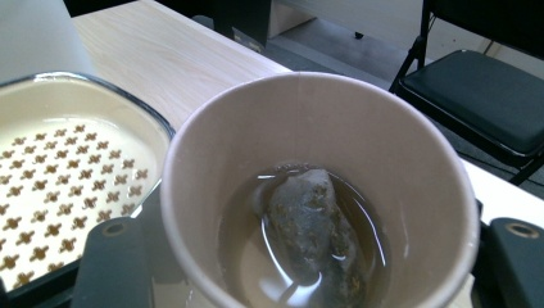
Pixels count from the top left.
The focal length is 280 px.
**Question:** Can you measure pixel (385, 98) to the paper cup at (285, 119)? (in inches)
**Answer:** 1.6

**Question:** Can you measure pixel (73, 198) to pixel (78, 232)? (in inches)
**Answer:** 0.9

**Question:** Can you measure pixel (452, 94) to pixel (204, 284)? (in inches)
**Answer:** 36.1

**Question:** Can you measure pixel (316, 71) to pixel (510, 153)? (in inches)
**Answer:** 43.9

